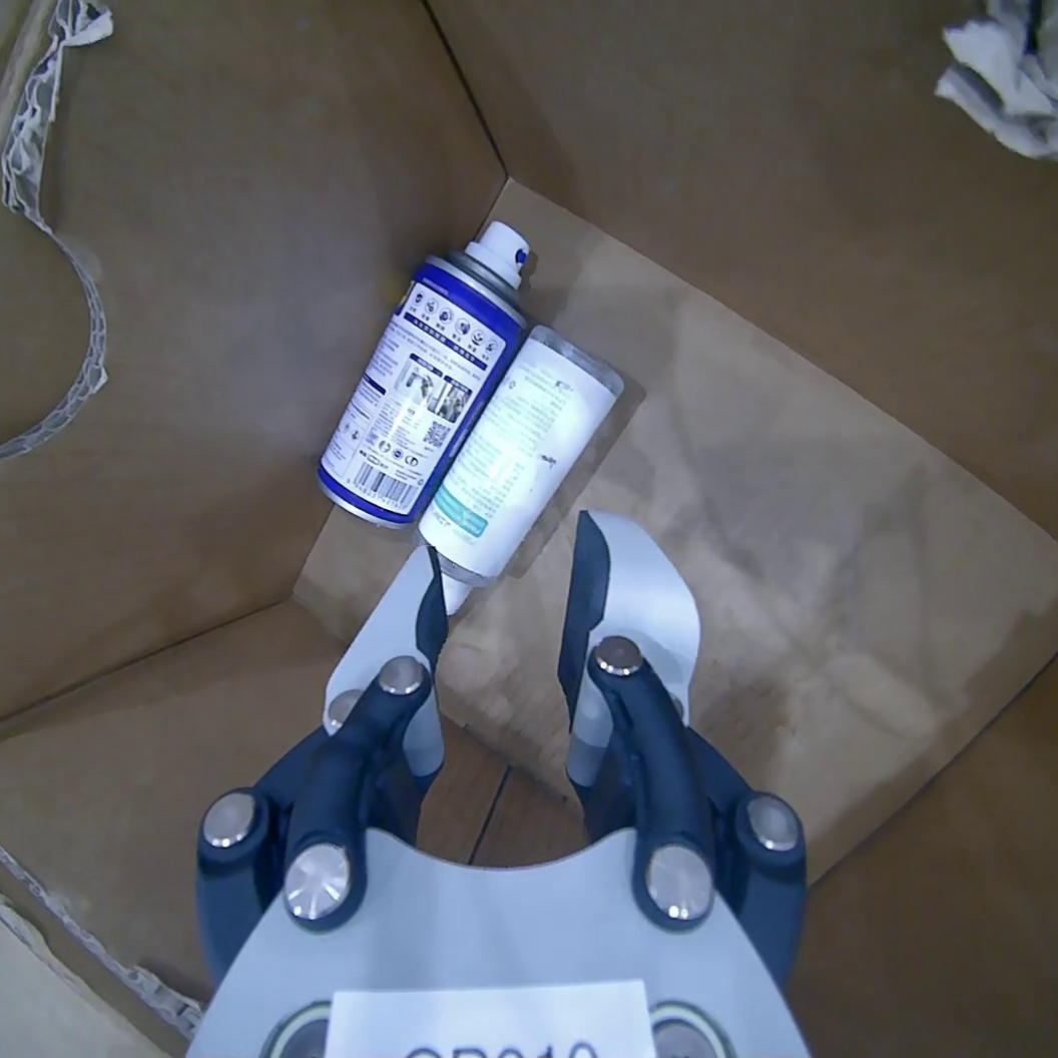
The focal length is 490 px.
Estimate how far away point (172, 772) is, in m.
0.168
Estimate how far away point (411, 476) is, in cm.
19.9
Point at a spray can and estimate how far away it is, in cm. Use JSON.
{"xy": [454, 332], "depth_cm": 17.9}
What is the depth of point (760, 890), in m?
0.062
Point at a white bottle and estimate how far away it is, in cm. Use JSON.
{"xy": [557, 395], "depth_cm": 18.2}
